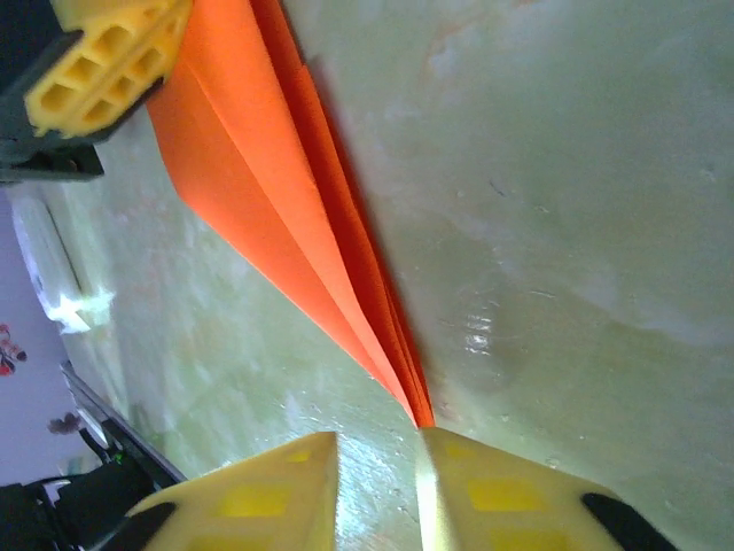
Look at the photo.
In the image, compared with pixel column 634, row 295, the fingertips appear lower.
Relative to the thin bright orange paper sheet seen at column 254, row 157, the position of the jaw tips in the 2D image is lower.
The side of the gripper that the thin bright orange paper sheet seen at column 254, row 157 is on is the left.
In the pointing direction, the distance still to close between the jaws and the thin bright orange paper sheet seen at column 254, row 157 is 7 centimetres.
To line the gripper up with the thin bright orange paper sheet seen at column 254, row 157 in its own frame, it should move 4 centimetres to the left and 5 centimetres up.
